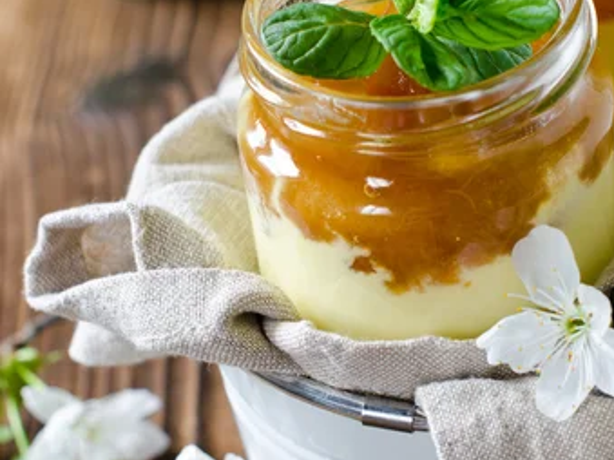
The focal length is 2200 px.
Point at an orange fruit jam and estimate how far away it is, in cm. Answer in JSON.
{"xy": [421, 169], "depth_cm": 38.6}
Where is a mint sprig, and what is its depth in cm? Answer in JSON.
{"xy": [426, 2], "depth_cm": 38.7}
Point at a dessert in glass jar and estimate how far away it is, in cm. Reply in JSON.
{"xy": [421, 127], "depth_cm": 38.2}
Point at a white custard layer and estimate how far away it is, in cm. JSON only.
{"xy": [428, 305], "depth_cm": 40.1}
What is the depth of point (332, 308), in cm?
41.0
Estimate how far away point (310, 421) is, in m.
0.42
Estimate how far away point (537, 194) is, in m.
0.39
